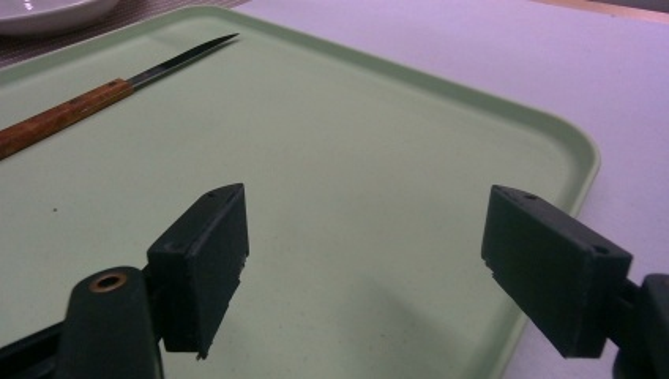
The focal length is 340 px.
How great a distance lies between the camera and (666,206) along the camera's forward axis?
0.171 meters

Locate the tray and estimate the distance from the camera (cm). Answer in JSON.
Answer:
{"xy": [355, 135], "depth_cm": 21.0}

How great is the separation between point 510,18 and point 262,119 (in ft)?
0.885

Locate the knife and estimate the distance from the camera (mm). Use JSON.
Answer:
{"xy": [85, 101], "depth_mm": 232}

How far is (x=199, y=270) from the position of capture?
0.066m

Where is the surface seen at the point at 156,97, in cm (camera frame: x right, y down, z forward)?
(-12.9, -6.7, 24.8)

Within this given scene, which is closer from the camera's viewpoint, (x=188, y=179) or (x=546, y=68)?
(x=188, y=179)

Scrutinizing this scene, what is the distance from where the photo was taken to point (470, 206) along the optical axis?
17.2cm

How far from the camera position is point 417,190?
179 mm

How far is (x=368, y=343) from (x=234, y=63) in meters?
0.238

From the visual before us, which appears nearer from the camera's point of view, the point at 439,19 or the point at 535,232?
the point at 535,232

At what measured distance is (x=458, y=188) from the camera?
18.0 cm

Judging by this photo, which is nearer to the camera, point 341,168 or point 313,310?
point 313,310

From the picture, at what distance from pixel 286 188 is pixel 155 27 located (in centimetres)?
25.9

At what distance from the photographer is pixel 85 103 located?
231mm

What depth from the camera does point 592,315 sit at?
0.223ft

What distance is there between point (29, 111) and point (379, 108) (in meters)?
0.248

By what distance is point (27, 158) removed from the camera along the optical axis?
0.677 feet

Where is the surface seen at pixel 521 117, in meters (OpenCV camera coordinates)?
(0.113, -0.043, 0.205)
